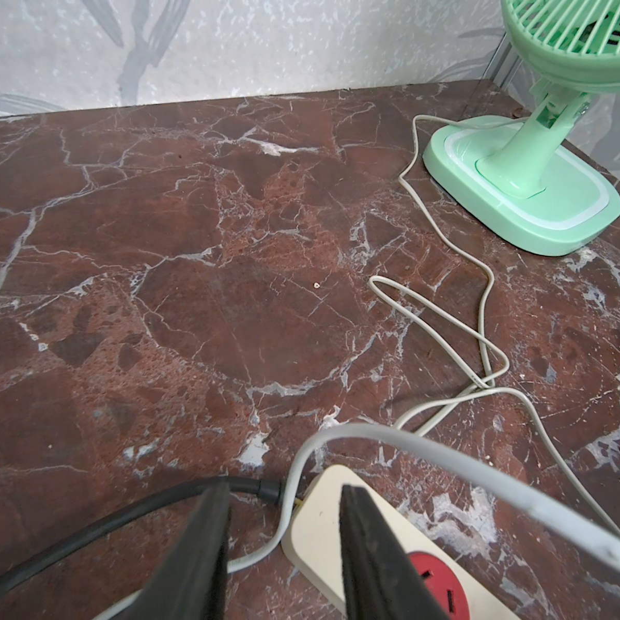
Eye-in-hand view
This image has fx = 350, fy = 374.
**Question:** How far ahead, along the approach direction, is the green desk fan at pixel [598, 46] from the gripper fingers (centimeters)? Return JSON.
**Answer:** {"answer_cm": 22.3}

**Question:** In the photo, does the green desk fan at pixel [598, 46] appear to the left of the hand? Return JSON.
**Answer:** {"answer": false}

